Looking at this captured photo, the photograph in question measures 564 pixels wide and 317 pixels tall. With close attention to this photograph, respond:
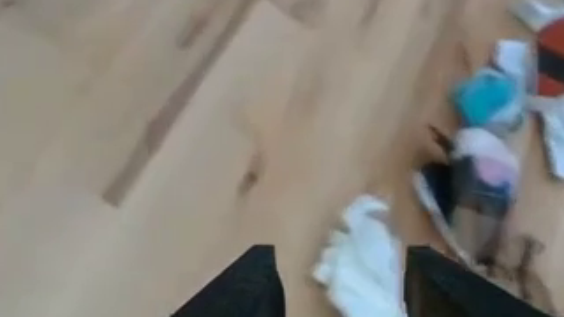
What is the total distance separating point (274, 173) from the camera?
12.84 inches

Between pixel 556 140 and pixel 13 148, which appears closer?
pixel 13 148

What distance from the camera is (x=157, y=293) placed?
0.277 metres

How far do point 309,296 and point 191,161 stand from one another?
0.320ft

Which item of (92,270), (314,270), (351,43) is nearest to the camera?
(92,270)

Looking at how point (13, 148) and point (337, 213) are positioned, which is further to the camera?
point (337, 213)

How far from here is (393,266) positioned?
31.6cm

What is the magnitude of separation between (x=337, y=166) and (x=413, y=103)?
0.272 feet

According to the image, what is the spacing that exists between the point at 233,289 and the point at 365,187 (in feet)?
0.902

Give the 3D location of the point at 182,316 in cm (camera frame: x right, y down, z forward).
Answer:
(-1.3, 2.0, 7.3)

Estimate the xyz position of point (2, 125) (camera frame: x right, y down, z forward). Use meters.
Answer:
(-0.132, -0.015, 0.272)

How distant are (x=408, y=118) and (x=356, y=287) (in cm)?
13.4

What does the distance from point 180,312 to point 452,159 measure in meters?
0.326

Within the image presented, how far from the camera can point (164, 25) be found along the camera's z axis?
32.7 centimetres

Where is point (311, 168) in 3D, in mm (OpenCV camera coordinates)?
(17, 6, 338)

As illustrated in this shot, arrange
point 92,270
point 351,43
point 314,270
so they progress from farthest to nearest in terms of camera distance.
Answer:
1. point 351,43
2. point 314,270
3. point 92,270

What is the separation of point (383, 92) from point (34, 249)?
0.764 ft

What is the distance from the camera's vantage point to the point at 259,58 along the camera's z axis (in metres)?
0.348

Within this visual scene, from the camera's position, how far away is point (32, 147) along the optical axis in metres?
0.275

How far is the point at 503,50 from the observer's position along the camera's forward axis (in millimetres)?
438

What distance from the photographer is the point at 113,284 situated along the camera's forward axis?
270 mm

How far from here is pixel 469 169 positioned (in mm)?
357
